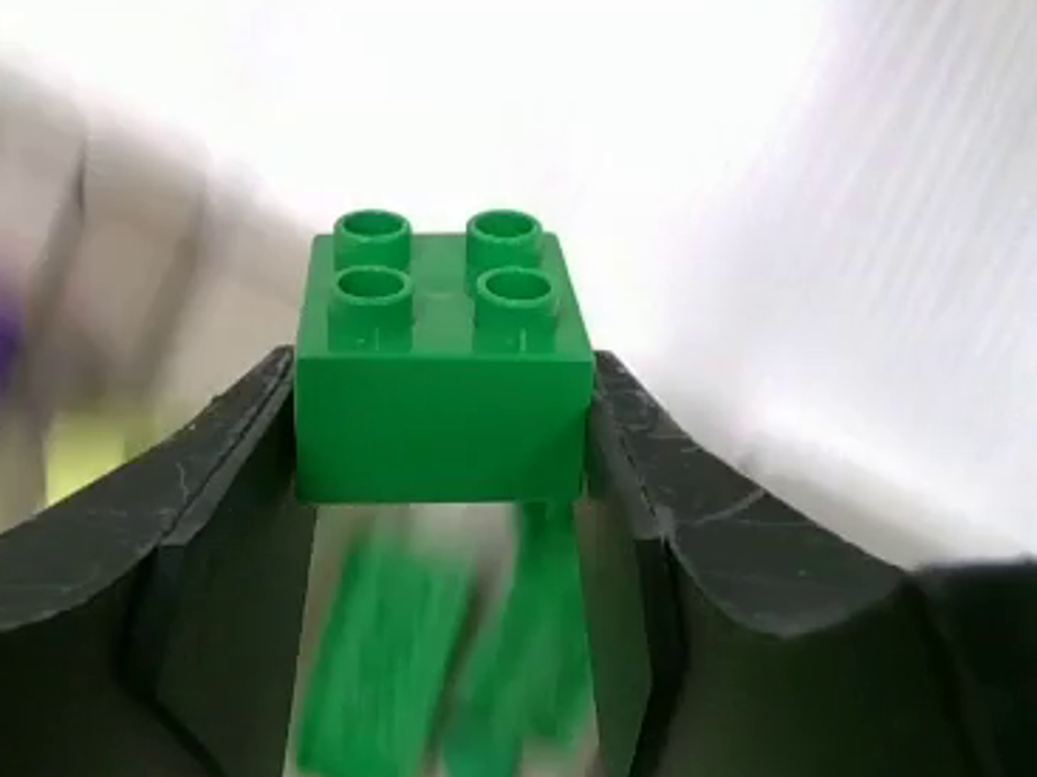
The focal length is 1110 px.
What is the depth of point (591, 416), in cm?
11.7
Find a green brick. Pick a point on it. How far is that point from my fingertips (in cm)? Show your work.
Where the fingertips would meet: pixel (442, 373), depth ≈ 14.9 cm
Green brick: pixel (442, 348), depth ≈ 12.0 cm
Forward = object depth − fingertip depth = 12.0 − 14.9 = -2.9 cm
Right of the fingertips ≈ 0.1 cm
Down from the fingertips ≈ -0.6 cm
Distance = √(forward² + right² + down²) = √((-2.9)² + 0.1² + (-0.6)²) = 3.0 cm
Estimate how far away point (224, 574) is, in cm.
9.7
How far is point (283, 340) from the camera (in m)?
0.293
